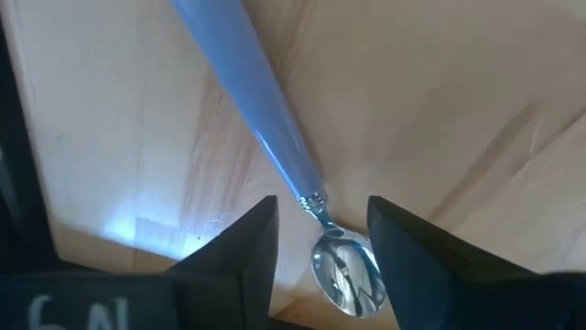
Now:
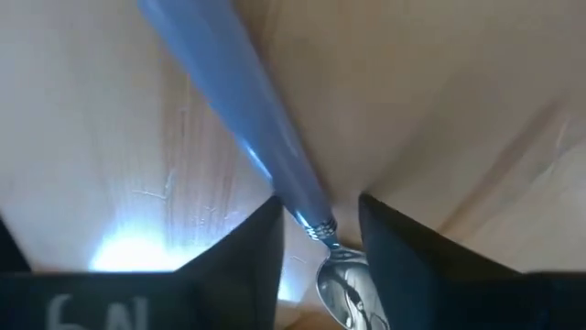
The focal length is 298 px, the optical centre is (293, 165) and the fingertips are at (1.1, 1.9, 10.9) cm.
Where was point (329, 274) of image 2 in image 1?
[322, 249]
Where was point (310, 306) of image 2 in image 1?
[304, 290]
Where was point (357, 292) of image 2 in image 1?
[347, 268]
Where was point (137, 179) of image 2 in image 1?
[171, 144]
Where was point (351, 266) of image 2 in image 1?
[343, 243]
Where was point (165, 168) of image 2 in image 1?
[196, 136]
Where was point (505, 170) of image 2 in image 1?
[488, 164]
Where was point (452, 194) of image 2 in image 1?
[442, 183]
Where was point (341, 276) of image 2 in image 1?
[333, 252]
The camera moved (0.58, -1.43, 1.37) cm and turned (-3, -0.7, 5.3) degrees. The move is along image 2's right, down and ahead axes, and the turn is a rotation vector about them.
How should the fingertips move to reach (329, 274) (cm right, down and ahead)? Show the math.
Same point in image 1: (322, 249)
Lens distortion: small
Corrected for the turn = (322, 249) rotated by (3, 0.7, -5.3) degrees = (332, 229)
Disparity in y = 229 - 274 = -45 px
Pixels from centre = 229 - 165 = 64 px
Depth = (focal length * move down - pixels from centre * move ahead) / disparity = (298 * (-1.43) - 64 * 1.37) / (-45) = (-426.14 - 87.68) / (-45) = -513.82 / (-45) = 11.4 cm
Right of the camera = (x - centre x) * depth / focal length = (329 - 293) * 11.4 / 298 = 1.4 cm
Down from the camera = (y - centre y) * depth / focal length = (274 - 165) * 11.4 / 298 = 4.2 cm
Offset = (right, down, depth) - fingertips = (1.4, 4.2, 11.4) - (1.1, 1.9, 10.9) = (0.3, 2.3, 0.5) cm
Between the fingers? no
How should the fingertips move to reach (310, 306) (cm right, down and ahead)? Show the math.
Same point in image 1: (304, 290)
Lens distortion: small
Corrected for the turn = (304, 290) rotated by (3, 0.7, -5.3) degrees = (318, 270)
Disparity in y = 270 - 306 = -36 px
Pixels from centre = 270 - 165 = 105 px
Depth = (focal length * move down - pixels from centre * move ahead) / disparity = (298 * (-1.43) - 105 * 1.37) / (-36) = (-426.14 - 143.85) / (-36) = -569.99 / (-36) = 15.8 cm
Right of the camera = (x - centre x) * depth / focal length = (310 - 293) * 15.8 / 298 = 0.9 cm
Down from the camera = (y - centre y) * depth / focal length = (306 - 165) * 15.8 / 298 = 7.5 cm
Offset = (right, down, depth) - fingertips = (0.9, 7.5, 15.8) - (1.1, 1.9, 10.9) = (-0.2, 5.6, 4.9) cm
Between the fingers? no
